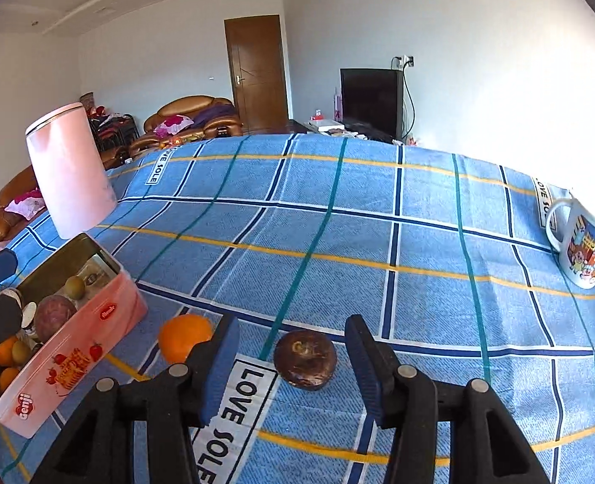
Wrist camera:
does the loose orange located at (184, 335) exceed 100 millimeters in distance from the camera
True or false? True.
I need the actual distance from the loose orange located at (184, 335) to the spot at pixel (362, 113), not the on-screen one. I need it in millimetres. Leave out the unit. 1872
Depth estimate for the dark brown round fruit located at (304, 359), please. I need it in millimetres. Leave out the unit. 135
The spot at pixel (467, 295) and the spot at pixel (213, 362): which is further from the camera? spot at pixel (467, 295)
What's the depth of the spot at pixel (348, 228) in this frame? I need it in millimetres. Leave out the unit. 268
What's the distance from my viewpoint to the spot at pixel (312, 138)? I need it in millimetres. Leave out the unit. 346
